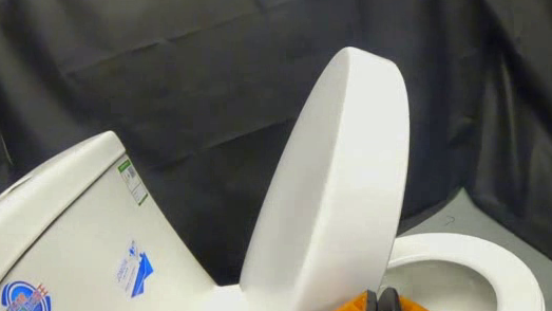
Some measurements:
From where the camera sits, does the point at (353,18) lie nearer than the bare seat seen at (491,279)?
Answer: Nope
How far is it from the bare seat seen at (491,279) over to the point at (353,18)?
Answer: About 1018 millimetres
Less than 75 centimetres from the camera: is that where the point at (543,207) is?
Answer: Nope
